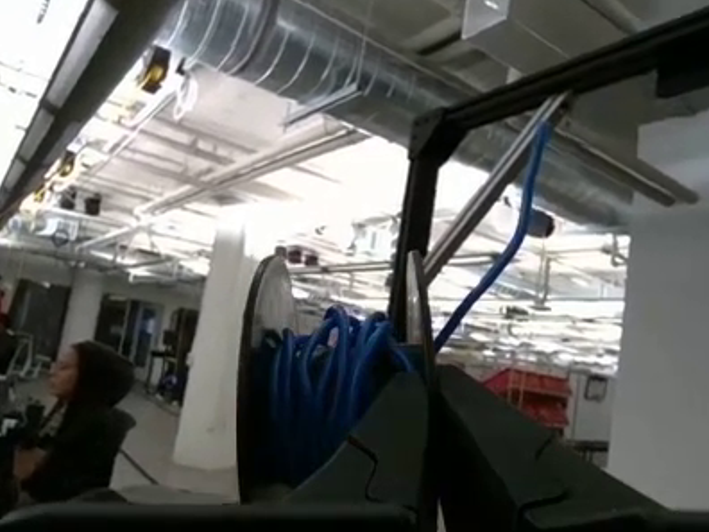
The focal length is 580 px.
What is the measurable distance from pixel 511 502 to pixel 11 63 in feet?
13.080

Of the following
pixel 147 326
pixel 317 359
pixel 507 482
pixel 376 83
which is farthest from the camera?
pixel 147 326

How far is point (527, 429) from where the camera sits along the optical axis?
7.4cm

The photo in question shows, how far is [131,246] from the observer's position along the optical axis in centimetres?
534.6

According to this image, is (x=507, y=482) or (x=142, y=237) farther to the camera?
(x=142, y=237)

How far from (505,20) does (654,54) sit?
59.08 inches

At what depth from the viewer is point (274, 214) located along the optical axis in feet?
16.850

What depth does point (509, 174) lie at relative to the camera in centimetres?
67.0

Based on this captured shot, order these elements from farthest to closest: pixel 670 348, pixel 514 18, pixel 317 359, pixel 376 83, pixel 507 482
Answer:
pixel 670 348 → pixel 376 83 → pixel 514 18 → pixel 317 359 → pixel 507 482

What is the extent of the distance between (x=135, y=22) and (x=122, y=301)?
397.9cm

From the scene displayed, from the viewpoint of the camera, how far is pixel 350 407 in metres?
0.108

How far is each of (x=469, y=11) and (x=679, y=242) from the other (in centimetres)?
214.9

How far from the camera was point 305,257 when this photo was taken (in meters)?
5.099

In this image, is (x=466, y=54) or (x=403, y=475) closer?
(x=403, y=475)

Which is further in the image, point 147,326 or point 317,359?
point 147,326

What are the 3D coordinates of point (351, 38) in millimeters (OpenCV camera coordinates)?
(-10, -1047, 2707)

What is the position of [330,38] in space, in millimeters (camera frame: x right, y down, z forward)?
(-106, -1020, 2640)

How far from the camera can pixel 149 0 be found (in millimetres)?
1570

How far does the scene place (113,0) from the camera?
161.0 cm

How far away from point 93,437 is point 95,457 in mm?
69

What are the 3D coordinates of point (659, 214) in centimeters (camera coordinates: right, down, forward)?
(186.6, -31.7, 349.0)

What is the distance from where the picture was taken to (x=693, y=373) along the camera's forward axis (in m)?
3.149

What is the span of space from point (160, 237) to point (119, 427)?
3511 millimetres
